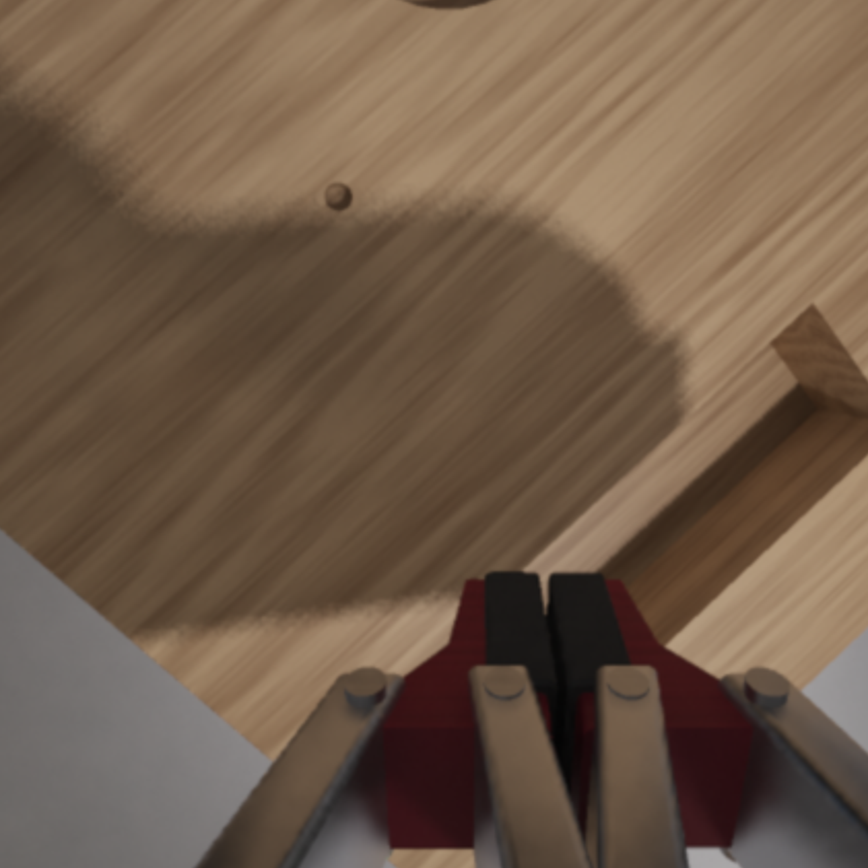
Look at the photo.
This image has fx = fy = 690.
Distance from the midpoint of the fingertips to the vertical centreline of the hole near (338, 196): 2.8 in
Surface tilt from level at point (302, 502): 0°
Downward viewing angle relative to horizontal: 78°
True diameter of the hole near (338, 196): 0.2 in
